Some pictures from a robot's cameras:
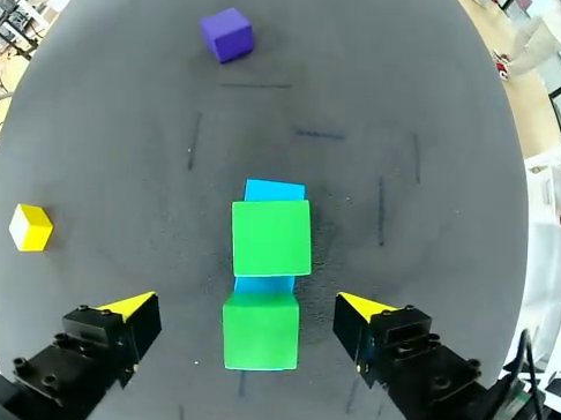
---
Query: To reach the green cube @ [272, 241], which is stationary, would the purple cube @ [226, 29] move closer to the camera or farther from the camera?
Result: closer
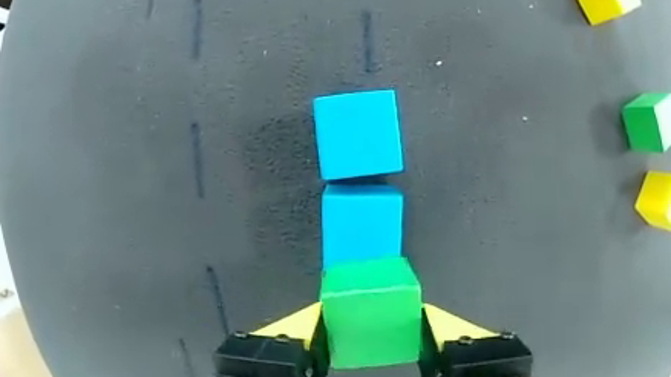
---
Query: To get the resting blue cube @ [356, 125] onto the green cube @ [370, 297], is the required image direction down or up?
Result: down
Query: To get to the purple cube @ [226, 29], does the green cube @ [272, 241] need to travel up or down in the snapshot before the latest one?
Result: up
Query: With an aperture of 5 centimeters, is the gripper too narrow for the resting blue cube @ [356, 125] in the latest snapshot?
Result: no
